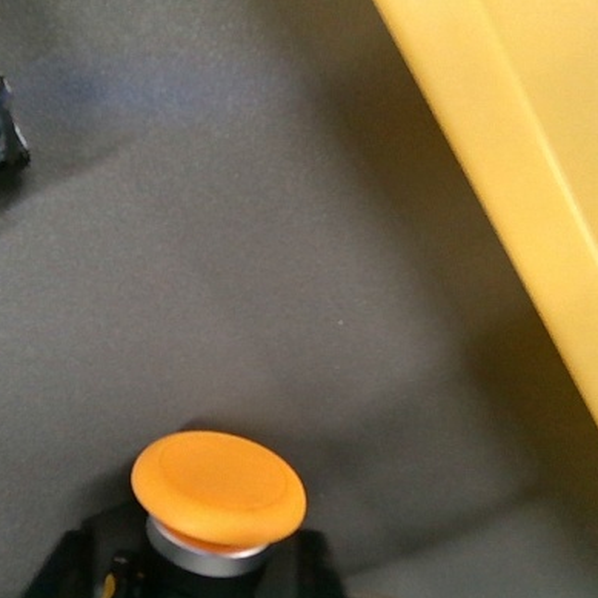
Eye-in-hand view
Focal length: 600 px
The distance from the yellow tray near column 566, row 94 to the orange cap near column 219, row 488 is 11.3 cm.
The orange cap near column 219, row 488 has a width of 3.7 cm.
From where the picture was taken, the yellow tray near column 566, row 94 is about 12.8 cm away.
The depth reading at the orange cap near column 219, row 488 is 12.6 cm.
